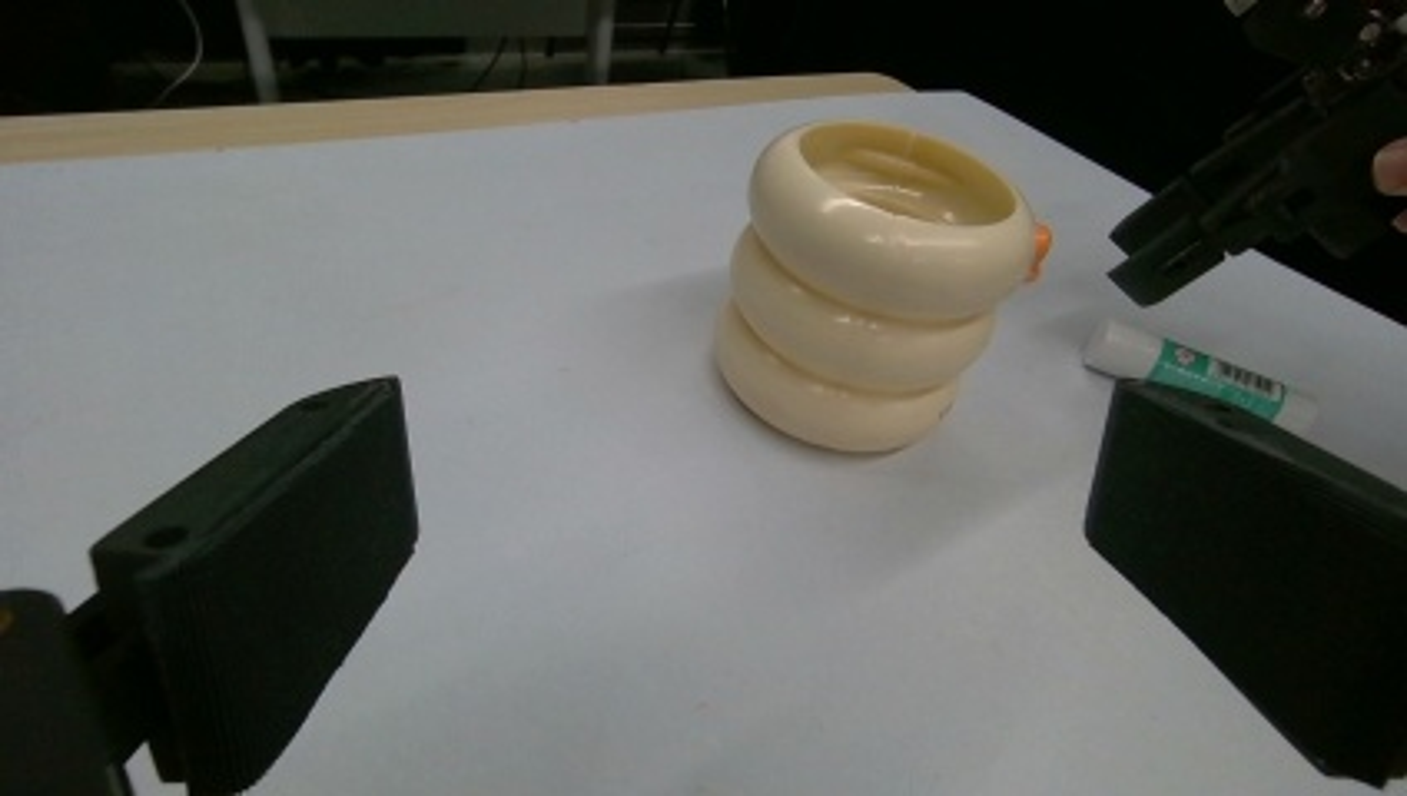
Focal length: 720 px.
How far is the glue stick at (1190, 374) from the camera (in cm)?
33.7
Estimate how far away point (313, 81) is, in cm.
177.8
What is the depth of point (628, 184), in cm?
41.7
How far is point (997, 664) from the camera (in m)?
0.229
